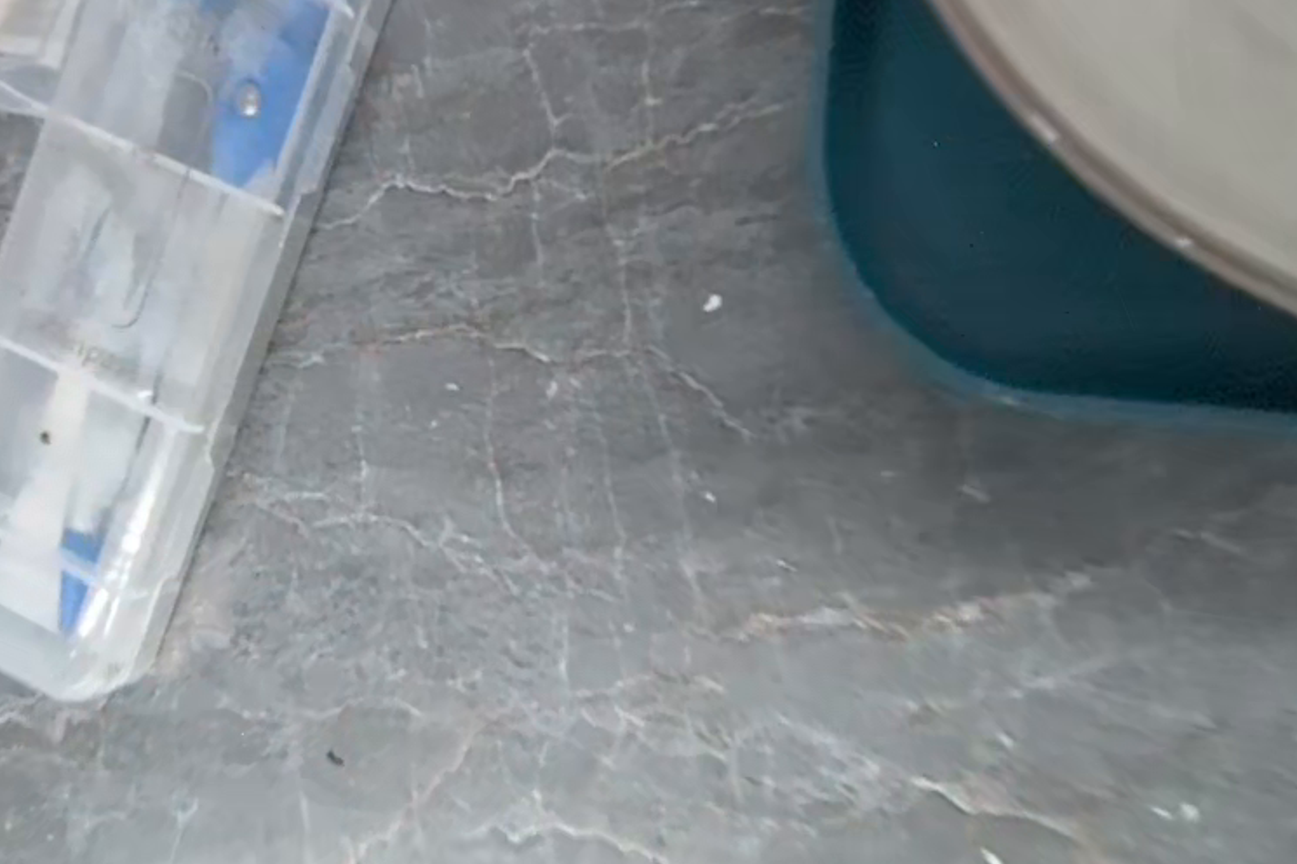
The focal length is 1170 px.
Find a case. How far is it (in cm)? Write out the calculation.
Pixel: (204, 75)
Edge pixels: (18, 198), (282, 292)
Size in the image = √((282 − 18)² + (292 − 198)²) = 280 px
Real size ≈ 4.5 cm
Distance = focal length × real size / size in the image = 1170 × 4.5 / 280 = 18.8 cm
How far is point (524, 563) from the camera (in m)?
0.188
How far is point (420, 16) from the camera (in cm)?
19.2
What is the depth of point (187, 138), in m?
0.182
